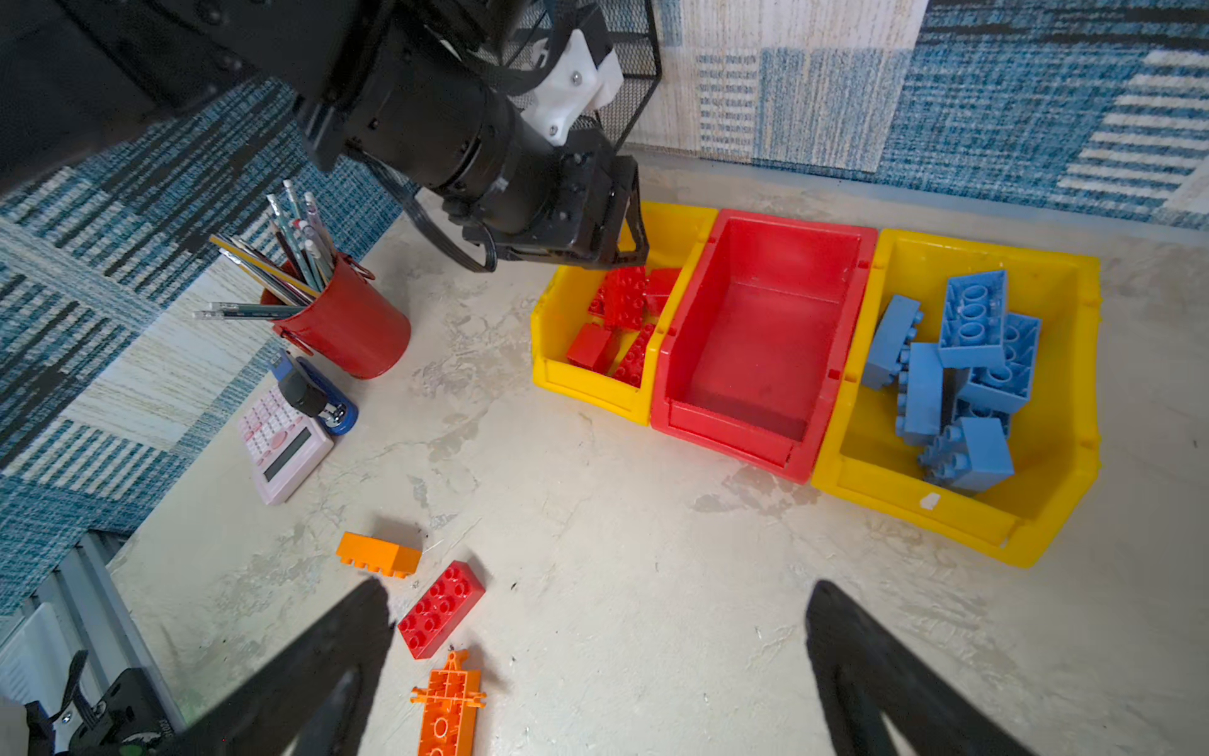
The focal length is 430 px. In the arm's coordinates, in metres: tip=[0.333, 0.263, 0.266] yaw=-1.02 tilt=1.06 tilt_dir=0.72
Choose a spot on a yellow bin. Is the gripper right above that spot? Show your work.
Yellow bin: at (1009, 521)
Going straight down, the gripper lands at: (697, 653)
Gap right in the image ≈ 0.190 m
Gap up in the image ≈ 0.061 m
Image right, in the arm's axes = (cos(yaw), sin(yaw)) = (cos(-1.02), sin(-1.02)) = (0.523, -0.852)
Image up, in the arm's axes = (-sin(yaw), cos(yaw)) = (0.852, 0.523)
Move = gap right × image right + gap up × image up = 0.190 × (0.523, -0.852) + 0.061 × (0.852, 0.523) = (0.151, -0.130) m
Target = tip + move = (0.333, 0.263) + (0.151, -0.130) = (0.484, 0.133) m
Distance to move = √(0.151² + (-0.130)²) = 0.199 m
Lined up (within 0.02 m)? 0.199 ≥ 0.02, so no
